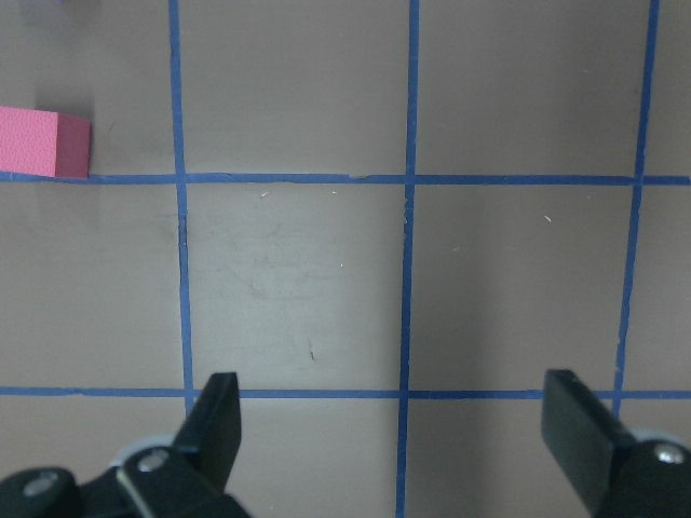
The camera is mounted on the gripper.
Using the camera on my hand, how far up or down is the pinkish red block from where I point?
Up: 79 mm
Should you shift left or right to be lined up with the pinkish red block?
Left
Would the hand remain short of the pinkish red block following a 610 mm forward move along its axis? (yes/no)
No
